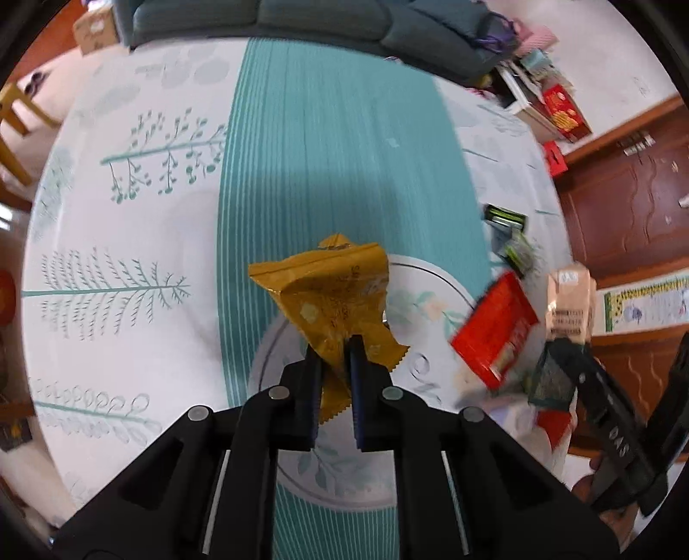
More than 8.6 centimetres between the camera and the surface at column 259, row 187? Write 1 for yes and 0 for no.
1
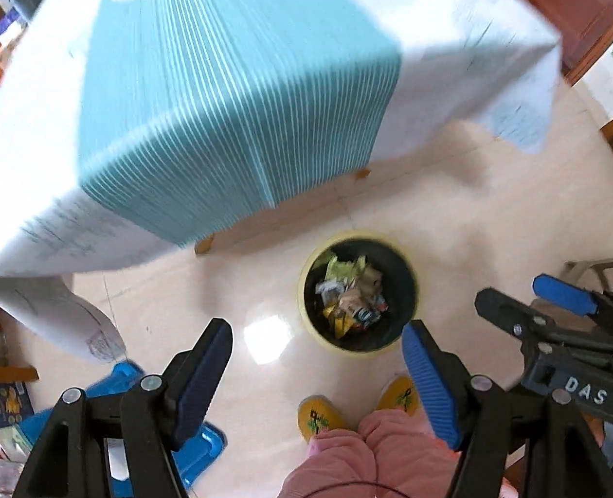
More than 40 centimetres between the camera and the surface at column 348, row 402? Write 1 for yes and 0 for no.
1
